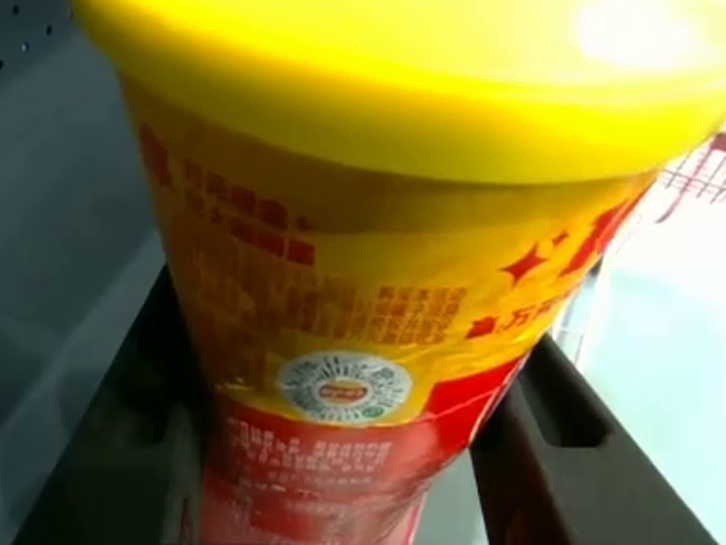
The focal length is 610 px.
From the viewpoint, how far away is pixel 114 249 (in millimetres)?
290

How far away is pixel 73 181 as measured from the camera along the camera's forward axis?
1.036 ft

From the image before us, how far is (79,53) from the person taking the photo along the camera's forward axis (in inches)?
15.64

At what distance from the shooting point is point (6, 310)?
0.847 ft

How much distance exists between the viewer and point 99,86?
376 mm

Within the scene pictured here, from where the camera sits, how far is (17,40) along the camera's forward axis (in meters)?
0.380

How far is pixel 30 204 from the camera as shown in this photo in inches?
11.85

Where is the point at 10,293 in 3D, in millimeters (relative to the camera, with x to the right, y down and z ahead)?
(-162, 10, 263)

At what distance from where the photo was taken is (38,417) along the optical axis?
229 millimetres

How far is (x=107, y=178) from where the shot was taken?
1.055 ft
